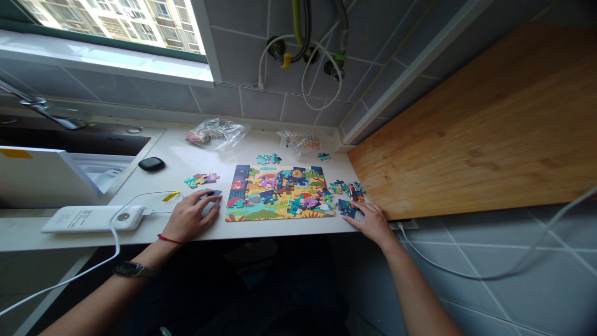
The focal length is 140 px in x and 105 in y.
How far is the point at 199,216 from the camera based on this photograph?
0.344 meters

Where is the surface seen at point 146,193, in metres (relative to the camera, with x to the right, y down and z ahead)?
(-0.397, 0.106, 0.388)

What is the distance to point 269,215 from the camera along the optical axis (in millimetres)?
413

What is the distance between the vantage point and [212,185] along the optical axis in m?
0.442

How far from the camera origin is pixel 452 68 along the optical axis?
320 millimetres

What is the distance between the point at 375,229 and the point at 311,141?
394 mm

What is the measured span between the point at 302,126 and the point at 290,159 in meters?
0.209

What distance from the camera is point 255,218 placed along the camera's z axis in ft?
1.322

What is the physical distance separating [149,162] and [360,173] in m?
0.705

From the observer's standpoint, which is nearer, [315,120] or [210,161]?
[210,161]

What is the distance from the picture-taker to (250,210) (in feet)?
1.359

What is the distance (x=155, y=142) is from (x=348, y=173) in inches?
28.07

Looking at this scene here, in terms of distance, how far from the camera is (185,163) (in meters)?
0.473

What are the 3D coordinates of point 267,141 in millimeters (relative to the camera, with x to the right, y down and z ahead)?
(-113, -120, 604)

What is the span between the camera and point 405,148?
0.410 metres

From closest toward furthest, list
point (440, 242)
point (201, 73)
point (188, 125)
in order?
point (440, 242) → point (201, 73) → point (188, 125)

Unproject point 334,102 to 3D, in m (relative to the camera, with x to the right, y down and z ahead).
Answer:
(0.152, -0.300, 0.543)

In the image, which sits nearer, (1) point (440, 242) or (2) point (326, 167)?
(1) point (440, 242)

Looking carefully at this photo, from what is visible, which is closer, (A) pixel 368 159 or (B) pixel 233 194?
(B) pixel 233 194

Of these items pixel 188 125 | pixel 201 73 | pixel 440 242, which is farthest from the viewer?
pixel 188 125

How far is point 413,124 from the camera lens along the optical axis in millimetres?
398

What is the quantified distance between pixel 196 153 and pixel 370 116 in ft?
2.021

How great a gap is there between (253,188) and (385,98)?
0.520m
